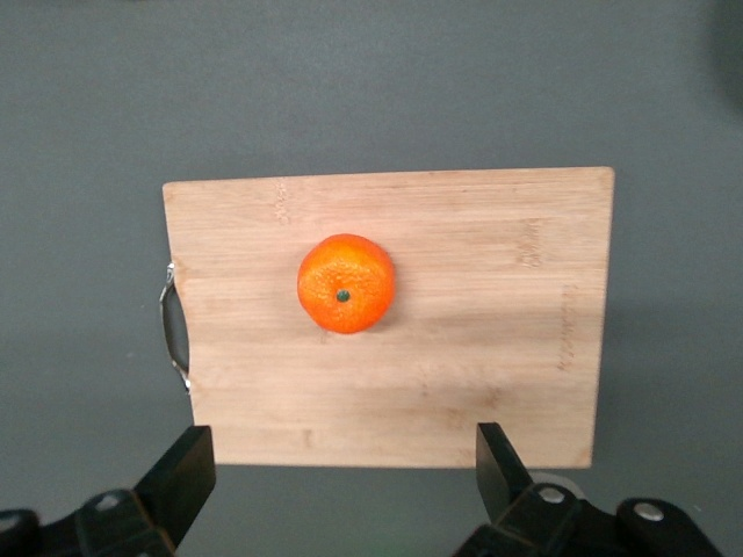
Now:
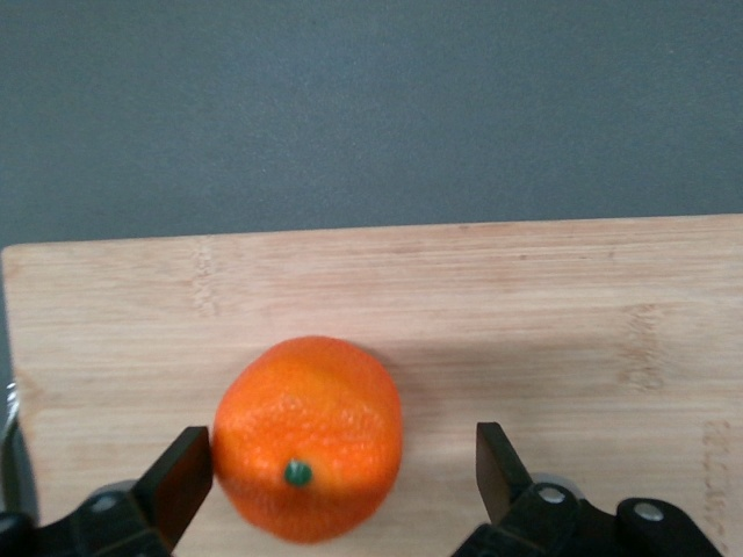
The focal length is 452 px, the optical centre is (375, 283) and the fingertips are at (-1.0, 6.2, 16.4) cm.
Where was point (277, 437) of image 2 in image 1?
[332, 278]
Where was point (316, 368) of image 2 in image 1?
[350, 245]
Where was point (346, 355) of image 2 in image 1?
[365, 243]
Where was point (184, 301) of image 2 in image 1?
[270, 215]
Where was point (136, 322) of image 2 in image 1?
[242, 227]
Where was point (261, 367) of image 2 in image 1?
[321, 246]
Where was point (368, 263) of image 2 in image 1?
[376, 194]
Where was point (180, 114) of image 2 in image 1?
[263, 102]
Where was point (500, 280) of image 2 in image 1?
[451, 204]
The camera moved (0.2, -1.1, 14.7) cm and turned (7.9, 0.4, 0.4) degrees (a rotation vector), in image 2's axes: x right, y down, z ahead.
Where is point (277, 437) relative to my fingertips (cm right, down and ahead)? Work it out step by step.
In image 1: (332, 278)
Lens distortion: small
Corrected for the turn = (332, 278) rotated by (-7.9, -0.4, -0.4) degrees = (329, 341)
Shift in y = 341 − 437 = -96 px
Pixels from centre = 341 − 283 = 58 px
Depth = (focal length × move down − pixels from centre × move ahead) / shift = (452 × (-1.1) − 58 × 14.7) / (-96) = (-497.2 − 852.6) / (-96) = -1349.8 / (-96) = 14.1 cm
Right of the camera = (x − centre x) × depth / focal length = (277 − 375) × 14.1 / 452 = -3.1 cm
Down from the camera = (y − centre y) × depth / focal length = (437 − 283) × 14.1 / 452 = 4.8 cm
From the fingertips = (right, down, depth) − fingertips = (-3.1, 4.8, 14.1) − (-1.0, 6.2, 16.4) = (-2.1, -1.4, -2.3) cm
Would closing now pinch that exact spot? maybe
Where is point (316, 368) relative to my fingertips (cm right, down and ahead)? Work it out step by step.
In image 1: (350, 245)
Lens distortion: small
Corrected for the turn = (350, 245) rotated by (-7.9, -0.4, -0.4) degrees = (347, 308)
Shift in y = 308 − 368 = -60 px
Pixels from centre = 308 − 283 = 25 px
Depth = (focal length × move down − pixels from centre × move ahead) / shift = (452 × (-1.1) − 25 × 14.7) / (-60) = (-497.2 − 367.5) / (-60) = -864.7 / (-60) = 14.4 cm
Right of the camera = (x − centre x) × depth / focal length = (316 − 375) × 14.4 / 452 = -1.9 cm
Down from the camera = (y − centre y) × depth / focal length = (368 − 283) × 14.4 / 452 = 2.7 cm
From the fingertips = (right, down, depth) − fingertips = (-1.9, 2.7, 14.4) − (-1.0, 6.2, 16.4) = (-0.9, -3.5, -2.0) cm
Would closing now pinch that exact spot? no
